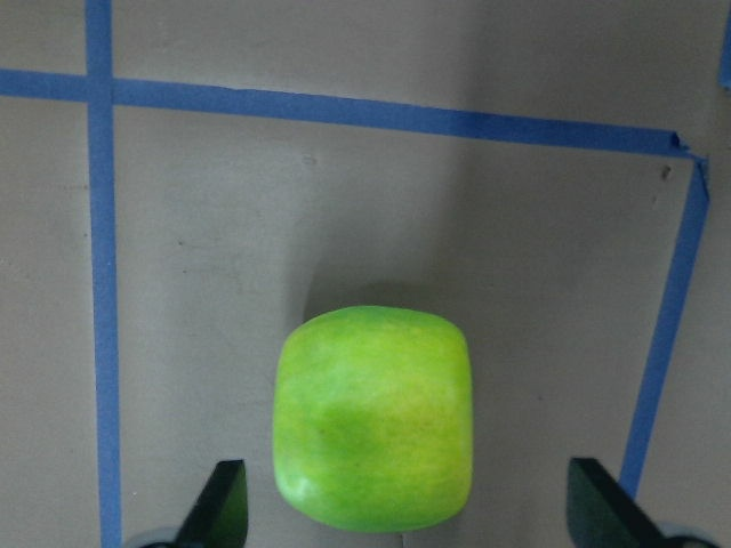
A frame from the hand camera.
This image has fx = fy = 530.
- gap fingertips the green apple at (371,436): 1.4 cm
